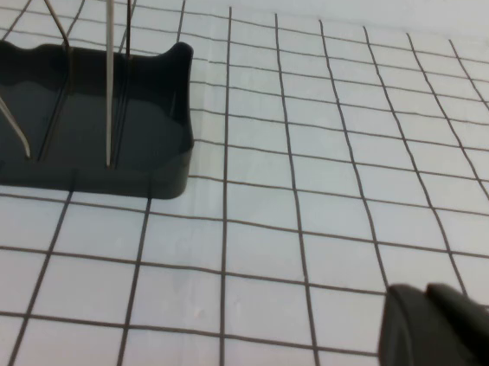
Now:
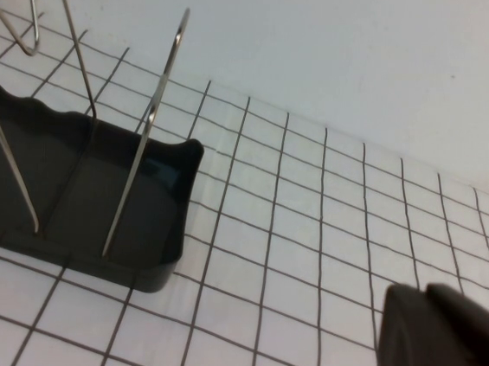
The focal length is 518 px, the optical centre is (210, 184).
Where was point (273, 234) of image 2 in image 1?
[289, 124]
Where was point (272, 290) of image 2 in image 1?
[302, 173]
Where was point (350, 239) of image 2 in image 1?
[374, 113]
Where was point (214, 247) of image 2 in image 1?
[229, 146]
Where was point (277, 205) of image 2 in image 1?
[286, 97]
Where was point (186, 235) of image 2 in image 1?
[196, 140]
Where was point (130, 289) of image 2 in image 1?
[148, 199]
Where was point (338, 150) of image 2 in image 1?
[338, 37]
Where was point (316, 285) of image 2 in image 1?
[349, 160]
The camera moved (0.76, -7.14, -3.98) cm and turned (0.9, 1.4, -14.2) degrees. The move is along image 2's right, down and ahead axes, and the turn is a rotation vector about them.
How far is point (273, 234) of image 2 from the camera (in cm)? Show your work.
Match in image 1: (289, 124)
Lens distortion: small
Without the rotation = (289, 124) rotated by (-0.9, -1.4, 14.2) degrees = (287, 152)
Parallax in y = 152 - 234 = -82 px
Pixels from centre = 152 - 184 = -32 px
Depth = (focal length * move down - pixels from centre * move ahead) / parallax = (518 * (-7.14) - (-32) * (-3.98)) / (-82) = (-3698.52 - 127.36) / (-82) = -3825.88 / (-82) = 46.7 cm
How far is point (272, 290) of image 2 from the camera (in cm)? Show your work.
Match in image 1: (302, 173)
Lens distortion: small
Without the rotation = (302, 173) rotated by (-0.9, -1.4, 14.2) degrees = (288, 202)
Parallax in y = 202 - 290 = -88 px
Pixels from centre = 202 - 184 = 18 px
Depth = (focal length * move down - pixels from centre * move ahead) / parallax = (518 * (-7.14) - 18 * (-3.98)) / (-88) = (-3698.52 - (-71.64)) / (-88) = -3626.88 / (-88) = 41.2 cm
